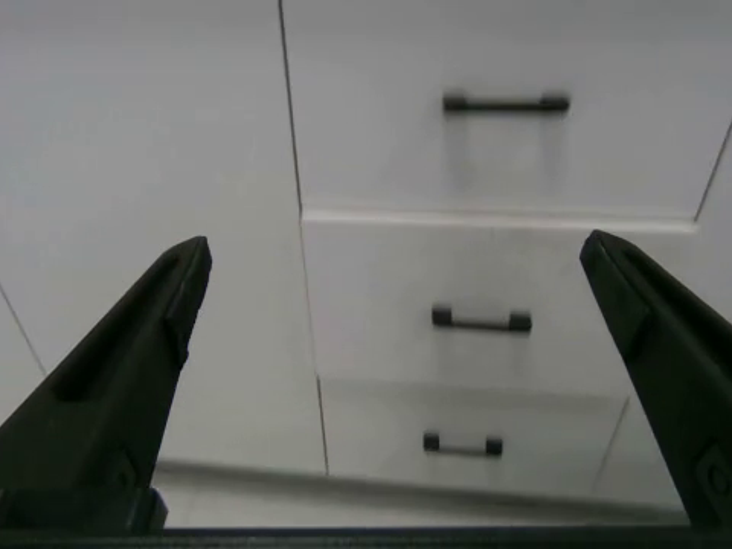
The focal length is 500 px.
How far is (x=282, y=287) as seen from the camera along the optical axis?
0.549m

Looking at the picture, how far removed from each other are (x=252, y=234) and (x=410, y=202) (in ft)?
0.551

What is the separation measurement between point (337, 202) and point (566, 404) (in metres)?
0.365

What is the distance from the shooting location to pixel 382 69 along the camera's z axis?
424 millimetres

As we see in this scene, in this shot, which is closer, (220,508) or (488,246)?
(488,246)

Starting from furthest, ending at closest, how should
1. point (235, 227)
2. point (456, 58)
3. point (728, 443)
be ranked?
point (235, 227)
point (456, 58)
point (728, 443)

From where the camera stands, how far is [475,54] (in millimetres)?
409

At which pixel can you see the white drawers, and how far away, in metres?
[496,327], 0.508 metres

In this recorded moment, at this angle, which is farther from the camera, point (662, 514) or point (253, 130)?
point (662, 514)

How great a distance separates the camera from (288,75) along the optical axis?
0.440 m

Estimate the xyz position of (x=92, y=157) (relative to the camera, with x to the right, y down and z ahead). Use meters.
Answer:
(-0.274, -0.116, 0.500)

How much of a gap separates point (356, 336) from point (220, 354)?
177mm

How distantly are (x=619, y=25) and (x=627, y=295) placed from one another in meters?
0.366

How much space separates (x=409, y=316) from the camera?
54.2cm

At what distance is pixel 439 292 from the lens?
0.522 metres

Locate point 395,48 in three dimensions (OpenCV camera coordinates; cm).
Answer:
(2.4, -18.6, 41.4)

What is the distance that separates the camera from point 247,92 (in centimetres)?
44.7

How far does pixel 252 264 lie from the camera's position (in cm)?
54.0
